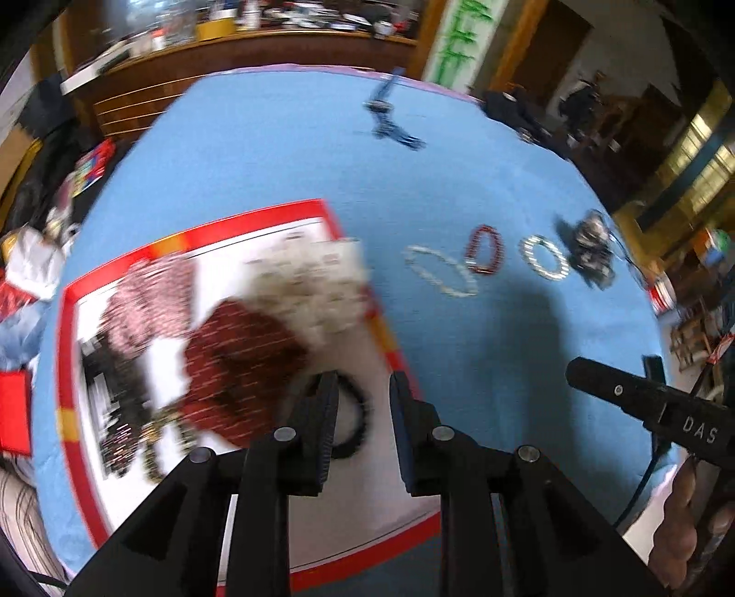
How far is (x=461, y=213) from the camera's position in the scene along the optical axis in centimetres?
29.5

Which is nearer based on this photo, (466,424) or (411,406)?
(411,406)

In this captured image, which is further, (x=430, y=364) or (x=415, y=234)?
(x=415, y=234)

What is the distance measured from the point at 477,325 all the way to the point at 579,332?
0.15 meters

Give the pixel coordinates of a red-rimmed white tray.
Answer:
(69,322)

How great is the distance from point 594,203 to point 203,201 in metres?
0.69

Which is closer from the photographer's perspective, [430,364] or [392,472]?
[392,472]

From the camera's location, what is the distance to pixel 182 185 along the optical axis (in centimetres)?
24.8

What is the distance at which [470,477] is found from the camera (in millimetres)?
58

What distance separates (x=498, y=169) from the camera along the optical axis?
0.37 metres

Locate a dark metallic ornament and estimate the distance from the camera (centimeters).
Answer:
(593,248), 27.8 centimeters

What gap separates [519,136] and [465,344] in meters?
0.55

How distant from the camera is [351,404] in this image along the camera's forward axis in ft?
0.60

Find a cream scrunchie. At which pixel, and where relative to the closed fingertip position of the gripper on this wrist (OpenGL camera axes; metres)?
[317,290], offset (-0.029, 0.046, -0.045)

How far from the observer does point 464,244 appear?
274mm

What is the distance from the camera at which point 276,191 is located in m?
0.26

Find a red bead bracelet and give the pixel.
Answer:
(485, 250)

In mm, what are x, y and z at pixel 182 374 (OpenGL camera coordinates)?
(-129, -48, -166)

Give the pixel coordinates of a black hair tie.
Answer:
(354, 418)

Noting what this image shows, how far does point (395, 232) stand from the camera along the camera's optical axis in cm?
26.3

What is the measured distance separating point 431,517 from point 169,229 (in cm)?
33.3

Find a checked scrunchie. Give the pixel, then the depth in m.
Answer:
(147, 294), 0.156 m

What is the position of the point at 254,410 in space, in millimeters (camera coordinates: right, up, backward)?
(-62, -58, -142)
